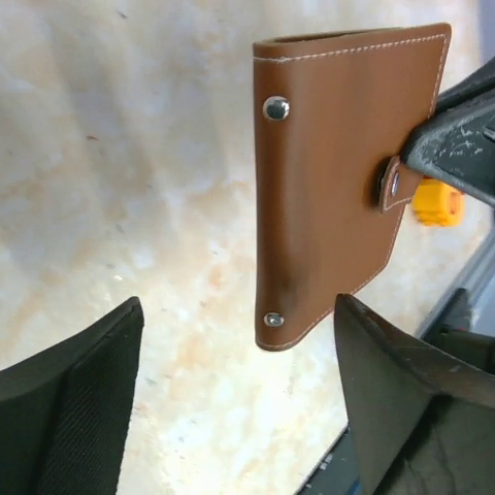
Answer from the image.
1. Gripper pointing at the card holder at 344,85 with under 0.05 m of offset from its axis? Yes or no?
No.
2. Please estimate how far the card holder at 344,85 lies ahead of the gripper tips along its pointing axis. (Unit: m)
0.037 m.
